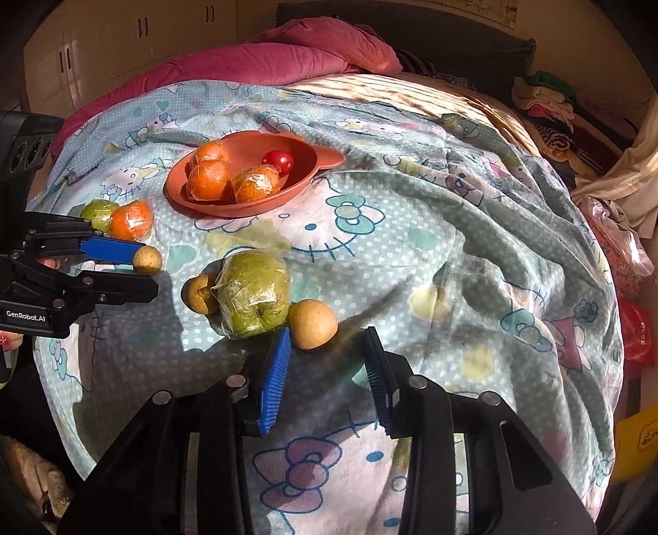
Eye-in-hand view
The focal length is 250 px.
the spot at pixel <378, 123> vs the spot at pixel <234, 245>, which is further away The spot at pixel <378, 123>.
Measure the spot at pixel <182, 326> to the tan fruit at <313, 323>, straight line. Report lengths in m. 0.078 metres.
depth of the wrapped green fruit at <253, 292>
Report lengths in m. 0.111 metres.
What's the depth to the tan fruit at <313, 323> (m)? 0.119 metres.
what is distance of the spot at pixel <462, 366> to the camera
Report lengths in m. 0.112 metres.
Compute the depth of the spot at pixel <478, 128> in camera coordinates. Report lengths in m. 0.324 metres.
